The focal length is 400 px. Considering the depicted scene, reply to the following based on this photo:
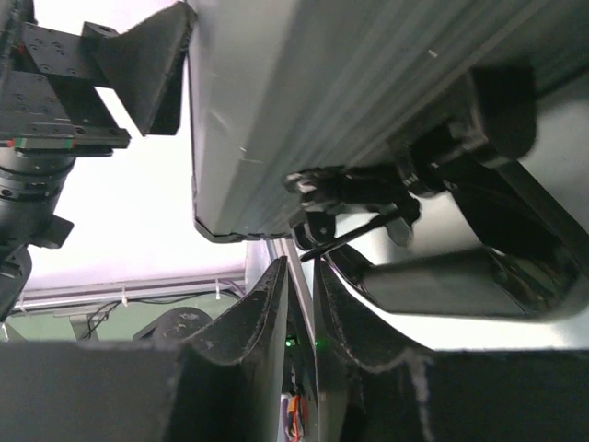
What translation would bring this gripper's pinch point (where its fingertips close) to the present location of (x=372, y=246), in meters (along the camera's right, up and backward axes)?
(0.042, 0.003, -0.075)

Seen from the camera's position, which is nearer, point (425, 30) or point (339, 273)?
point (425, 30)

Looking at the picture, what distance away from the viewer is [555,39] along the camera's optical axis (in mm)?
72

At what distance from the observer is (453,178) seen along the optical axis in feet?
0.32

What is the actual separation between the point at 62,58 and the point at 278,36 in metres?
0.23

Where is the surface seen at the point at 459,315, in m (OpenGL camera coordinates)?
(0.060, -0.034, -0.141)

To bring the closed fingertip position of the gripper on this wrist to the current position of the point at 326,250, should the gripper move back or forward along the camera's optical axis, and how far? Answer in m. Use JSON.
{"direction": "forward", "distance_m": 0.047}

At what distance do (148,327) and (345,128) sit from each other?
0.33 meters

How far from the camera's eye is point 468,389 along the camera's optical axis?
1.24 inches

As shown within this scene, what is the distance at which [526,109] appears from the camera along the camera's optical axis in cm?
8.0

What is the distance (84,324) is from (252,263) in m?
0.34

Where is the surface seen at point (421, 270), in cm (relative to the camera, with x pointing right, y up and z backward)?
(4.8, -1.8, -14.7)

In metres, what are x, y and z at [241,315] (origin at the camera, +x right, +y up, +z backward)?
(-0.012, -0.021, -0.091)

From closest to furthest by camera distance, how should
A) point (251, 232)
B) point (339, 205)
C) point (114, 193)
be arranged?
1. point (339, 205)
2. point (251, 232)
3. point (114, 193)

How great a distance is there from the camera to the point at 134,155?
21.78 inches

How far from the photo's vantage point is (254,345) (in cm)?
7.2

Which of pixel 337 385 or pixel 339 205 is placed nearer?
pixel 337 385

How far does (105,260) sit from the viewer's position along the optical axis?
0.67 m

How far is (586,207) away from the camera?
106 mm

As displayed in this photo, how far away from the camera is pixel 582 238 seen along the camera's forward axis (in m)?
0.09

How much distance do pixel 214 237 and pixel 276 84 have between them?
0.19 meters

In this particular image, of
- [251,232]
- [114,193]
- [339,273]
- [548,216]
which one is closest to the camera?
[548,216]

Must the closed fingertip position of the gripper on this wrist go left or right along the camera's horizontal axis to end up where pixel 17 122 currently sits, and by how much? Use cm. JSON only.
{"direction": "left", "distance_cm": 13.3}

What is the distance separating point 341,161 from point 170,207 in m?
0.54

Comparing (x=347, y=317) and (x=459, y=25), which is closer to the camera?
(x=459, y=25)

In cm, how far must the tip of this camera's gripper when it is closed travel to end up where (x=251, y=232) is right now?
11.5
